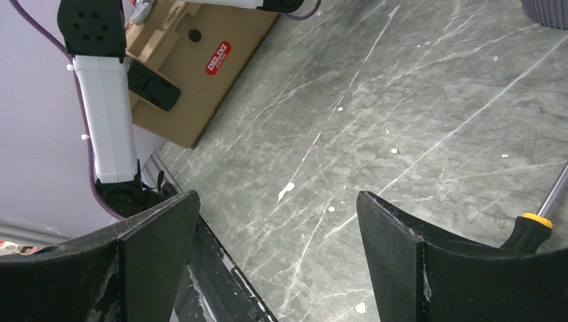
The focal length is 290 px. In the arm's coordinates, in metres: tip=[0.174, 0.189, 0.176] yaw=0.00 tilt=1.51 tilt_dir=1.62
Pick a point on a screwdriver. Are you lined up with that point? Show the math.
Screwdriver: pixel (535, 225)
Spot straight below the gripper: (407, 266)
Offset right in the picture ≈ 0.099 m
Offset up in the picture ≈ 0.006 m
Picture right, in the arm's axes = (cos(yaw), sin(yaw)) = (cos(0.00), sin(0.00)) = (1.000, 0.000)
Picture up, in the arm's axes = (-sin(yaw), cos(yaw)) = (0.000, 1.000)
Move = offset right × picture right + offset up × picture up = 0.099 × (1.000, 0.000) + 0.006 × (0.000, 1.000) = (0.099, 0.006) m
New position = tip + move = (0.174, 0.189) + (0.099, 0.006) = (0.273, 0.195) m
Distance to move = √(0.099² + 0.006²) = 0.099 m
Lined up (within 0.02 m)? 0.099 ≥ 0.02, so no
